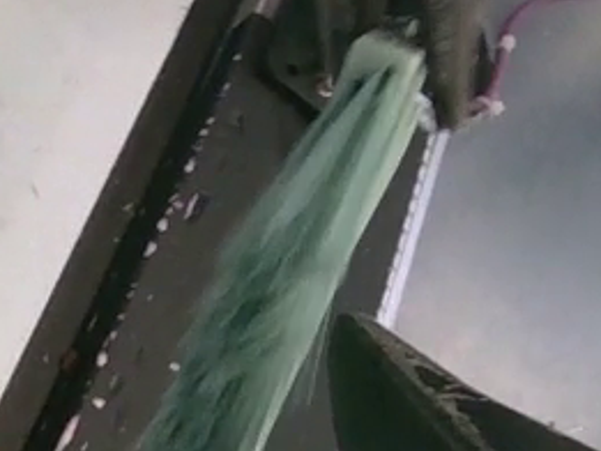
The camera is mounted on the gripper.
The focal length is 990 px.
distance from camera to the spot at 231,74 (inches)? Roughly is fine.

19 inches

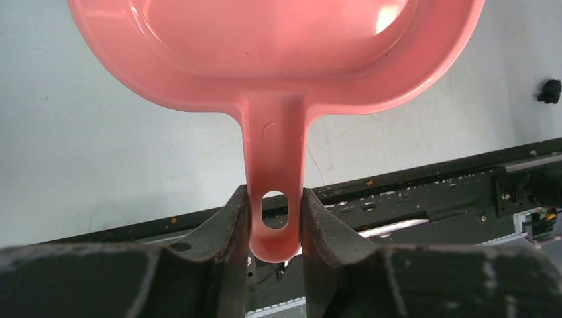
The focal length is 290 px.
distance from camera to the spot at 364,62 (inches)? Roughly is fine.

5 inches

